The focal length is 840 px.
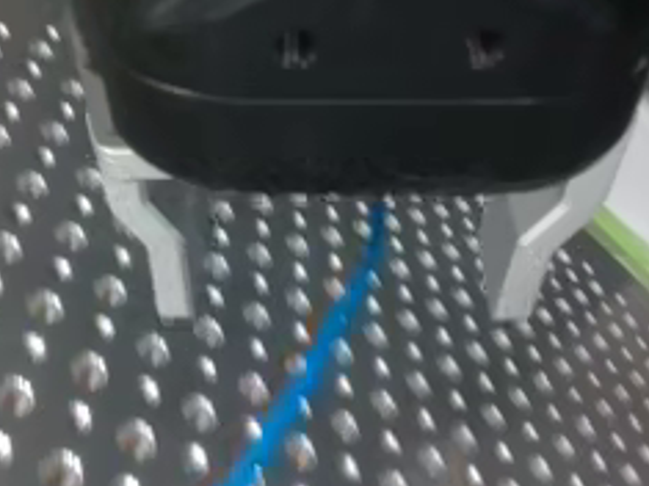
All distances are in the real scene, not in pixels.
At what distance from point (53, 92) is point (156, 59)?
0.662 feet

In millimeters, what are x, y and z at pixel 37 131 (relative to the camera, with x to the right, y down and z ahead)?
(-85, -33, 247)

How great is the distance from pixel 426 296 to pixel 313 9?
0.232 m

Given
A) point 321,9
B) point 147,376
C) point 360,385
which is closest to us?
point 321,9

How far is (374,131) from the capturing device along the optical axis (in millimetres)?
86

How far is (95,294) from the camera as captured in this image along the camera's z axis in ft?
0.695

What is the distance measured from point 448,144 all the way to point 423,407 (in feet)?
0.576

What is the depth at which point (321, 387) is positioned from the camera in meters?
0.233

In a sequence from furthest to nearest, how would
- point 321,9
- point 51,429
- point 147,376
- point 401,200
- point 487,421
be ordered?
point 401,200, point 487,421, point 147,376, point 51,429, point 321,9

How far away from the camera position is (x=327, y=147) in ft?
0.288

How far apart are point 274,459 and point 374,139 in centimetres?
13.5

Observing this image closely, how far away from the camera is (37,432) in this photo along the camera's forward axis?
0.174 meters

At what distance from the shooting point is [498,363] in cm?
29.4

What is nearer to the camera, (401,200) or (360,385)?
(360,385)

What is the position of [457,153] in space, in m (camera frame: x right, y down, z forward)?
(0.014, -0.009, 0.089)

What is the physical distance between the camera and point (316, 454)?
213mm

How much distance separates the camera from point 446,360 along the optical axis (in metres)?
0.277

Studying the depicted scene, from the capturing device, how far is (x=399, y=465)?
0.228 meters

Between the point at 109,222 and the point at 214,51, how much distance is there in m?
0.165

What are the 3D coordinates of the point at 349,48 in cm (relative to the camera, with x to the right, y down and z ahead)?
(0.2, -1.8, 7.8)

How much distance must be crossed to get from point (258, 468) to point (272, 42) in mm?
142

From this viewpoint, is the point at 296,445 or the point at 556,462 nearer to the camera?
the point at 296,445

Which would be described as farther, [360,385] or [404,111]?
[360,385]
